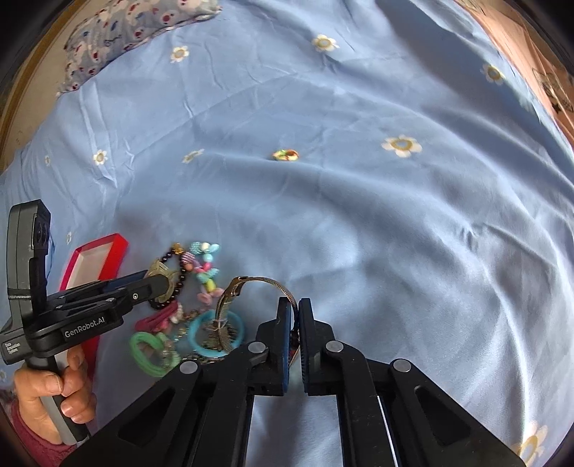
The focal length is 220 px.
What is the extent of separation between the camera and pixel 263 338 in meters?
0.089

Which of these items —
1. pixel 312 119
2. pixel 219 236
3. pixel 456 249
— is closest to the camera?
pixel 456 249

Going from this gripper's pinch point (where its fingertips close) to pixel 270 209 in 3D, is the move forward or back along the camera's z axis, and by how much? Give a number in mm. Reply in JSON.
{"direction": "forward", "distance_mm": 68}

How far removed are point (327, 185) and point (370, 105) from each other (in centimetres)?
21.9

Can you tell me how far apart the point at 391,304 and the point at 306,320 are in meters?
0.058

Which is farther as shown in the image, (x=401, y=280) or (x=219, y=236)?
(x=219, y=236)

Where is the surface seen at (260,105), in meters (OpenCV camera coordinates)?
(-0.055, -0.251, 0.333)

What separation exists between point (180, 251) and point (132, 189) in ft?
1.007

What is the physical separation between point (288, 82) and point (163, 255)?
354 millimetres

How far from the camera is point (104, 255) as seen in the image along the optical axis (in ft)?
0.884

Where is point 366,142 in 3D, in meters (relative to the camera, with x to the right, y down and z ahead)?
(0.090, -0.124, 0.233)

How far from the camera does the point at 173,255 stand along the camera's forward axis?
217mm

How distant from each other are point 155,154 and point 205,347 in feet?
1.443

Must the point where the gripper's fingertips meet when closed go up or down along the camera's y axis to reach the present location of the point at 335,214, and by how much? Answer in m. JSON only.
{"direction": "up", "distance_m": 0.061}

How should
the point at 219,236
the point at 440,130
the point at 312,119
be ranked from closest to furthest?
the point at 219,236 < the point at 440,130 < the point at 312,119

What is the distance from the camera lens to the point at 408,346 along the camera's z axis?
3.97 inches

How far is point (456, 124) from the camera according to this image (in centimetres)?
23.0

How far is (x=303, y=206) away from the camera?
0.186m

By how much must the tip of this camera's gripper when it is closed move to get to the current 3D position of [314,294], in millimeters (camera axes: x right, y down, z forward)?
(14, -4, 15)

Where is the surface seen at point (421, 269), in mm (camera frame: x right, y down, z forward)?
(86, 15, 128)

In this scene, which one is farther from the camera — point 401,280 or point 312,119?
point 312,119

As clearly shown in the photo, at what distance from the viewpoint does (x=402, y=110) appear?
27.0 centimetres

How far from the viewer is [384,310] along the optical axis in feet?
0.397

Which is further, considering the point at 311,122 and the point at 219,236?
the point at 311,122

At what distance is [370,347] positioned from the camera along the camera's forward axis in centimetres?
10.8

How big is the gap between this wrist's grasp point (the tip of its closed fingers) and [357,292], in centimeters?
4.3

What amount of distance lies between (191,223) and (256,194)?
83mm
